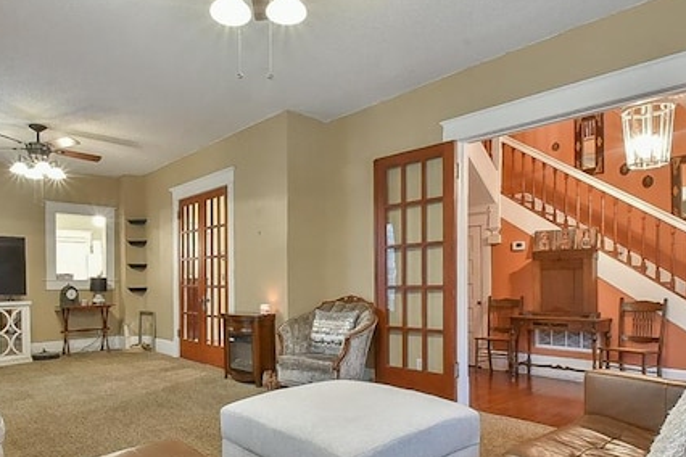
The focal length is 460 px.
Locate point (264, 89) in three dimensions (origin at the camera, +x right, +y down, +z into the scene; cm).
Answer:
(-70, -121, 417)

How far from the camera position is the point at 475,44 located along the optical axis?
350 centimetres

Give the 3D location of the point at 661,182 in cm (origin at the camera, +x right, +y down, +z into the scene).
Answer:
(395, -54, 616)

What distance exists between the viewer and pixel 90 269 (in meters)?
7.00

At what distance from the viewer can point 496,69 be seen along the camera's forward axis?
3.71 meters

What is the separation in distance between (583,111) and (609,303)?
3.20 metres

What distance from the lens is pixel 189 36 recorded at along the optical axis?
10.6ft

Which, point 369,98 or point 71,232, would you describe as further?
point 71,232

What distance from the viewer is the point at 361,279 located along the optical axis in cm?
457

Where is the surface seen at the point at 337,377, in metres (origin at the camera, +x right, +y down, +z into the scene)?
(-0.06, 1.25, 3.77)

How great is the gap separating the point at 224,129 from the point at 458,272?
3.07 metres

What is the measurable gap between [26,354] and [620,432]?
22.0 feet

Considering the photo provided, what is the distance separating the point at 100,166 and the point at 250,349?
3.87 meters

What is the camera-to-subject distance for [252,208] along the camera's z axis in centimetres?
507

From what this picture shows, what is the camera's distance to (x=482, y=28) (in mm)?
3278

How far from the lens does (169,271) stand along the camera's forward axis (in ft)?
21.6

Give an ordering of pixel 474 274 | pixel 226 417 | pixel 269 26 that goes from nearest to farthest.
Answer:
pixel 226 417, pixel 269 26, pixel 474 274

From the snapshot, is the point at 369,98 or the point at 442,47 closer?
the point at 442,47

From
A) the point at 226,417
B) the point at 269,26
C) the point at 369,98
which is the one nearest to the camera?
the point at 226,417

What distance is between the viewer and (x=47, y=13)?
2.84 meters

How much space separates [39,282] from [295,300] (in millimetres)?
4299

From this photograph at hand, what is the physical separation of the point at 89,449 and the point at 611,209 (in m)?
6.14

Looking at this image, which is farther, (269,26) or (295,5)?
(269,26)
